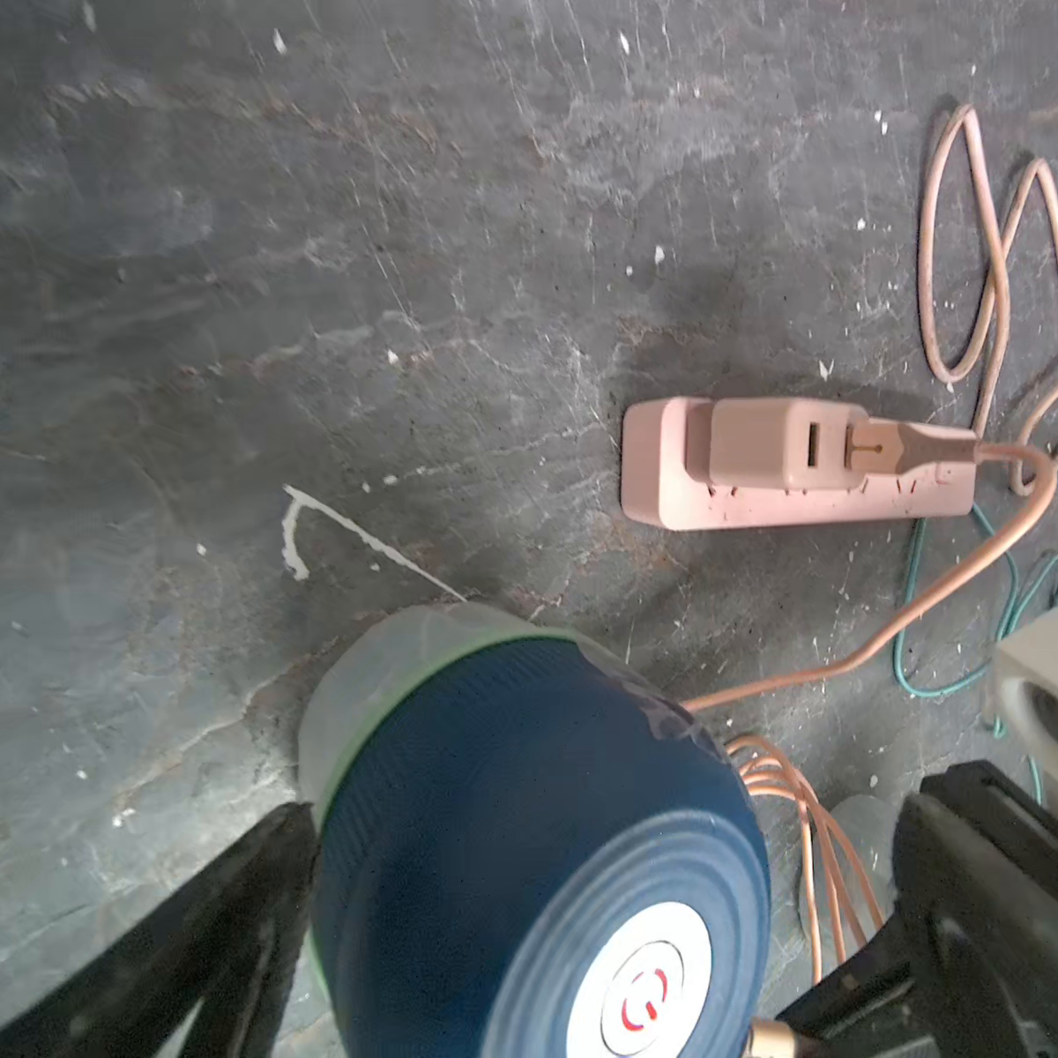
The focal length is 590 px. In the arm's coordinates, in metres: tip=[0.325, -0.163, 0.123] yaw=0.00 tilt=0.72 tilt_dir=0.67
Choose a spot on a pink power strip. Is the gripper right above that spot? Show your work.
Pink power strip: at (673, 497)
Going straight down, the gripper lands at: (604, 840)
Error right in the picture ~ 0.085 m
Error up in the picture ~ 0.049 m
Picture right, in the arm's axes = (cos(yaw), sin(yaw)) = (cos(0.00), sin(0.00)) = (1.000, 0.000)
Picture up, in the arm's axes = (-sin(yaw), cos(yaw)) = (0.000, 1.000)
Move = error right * picture right + error up * picture up = 0.085 * (1.000, 0.000) + 0.049 * (0.000, 1.000) = (0.085, 0.049) m
Goal = tip + move = (0.325, -0.163) + (0.085, 0.049) = (0.410, -0.114) m
Length of the move = sqrt(0.085**2 + 0.049**2) = 0.098 m
Lined up (within 0.02 m)? 0.098 >= 0.02, so no
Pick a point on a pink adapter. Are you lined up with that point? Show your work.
Pink adapter: at (743, 460)
Going straight down, the gripper lands at: (604, 840)
Error right in the picture ~ 0.089 m
Error up in the picture ~ 0.060 m
Picture right, in the arm's axes = (cos(yaw), sin(yaw)) = (cos(0.00), sin(0.00)) = (1.000, 0.000)
Picture up, in the arm's axes = (-sin(yaw), cos(yaw)) = (0.000, 1.000)
Move = error right * picture right + error up * picture up = 0.089 * (1.000, 0.000) + 0.060 * (0.000, 1.000) = (0.089, 0.060) m
Goal = tip + move = (0.325, -0.163) + (0.089, 0.060) = (0.414, -0.103) m
Length of the move = sqrt(0.089**2 + 0.060**2) = 0.107 m
Lined up (within 0.02 m)? 0.107 >= 0.02, so no
